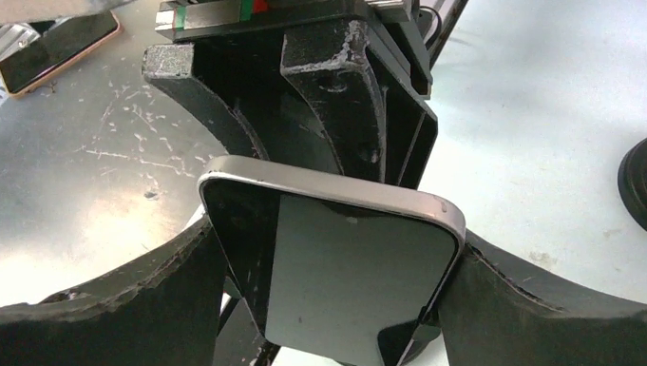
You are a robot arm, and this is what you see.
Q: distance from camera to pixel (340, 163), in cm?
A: The depth is 13.9 cm.
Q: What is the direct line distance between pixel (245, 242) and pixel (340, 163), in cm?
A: Straight line: 4.1 cm.
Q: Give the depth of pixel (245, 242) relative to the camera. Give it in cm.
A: It's roughly 12.2 cm from the lens.
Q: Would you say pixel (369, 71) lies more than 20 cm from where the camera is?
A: no
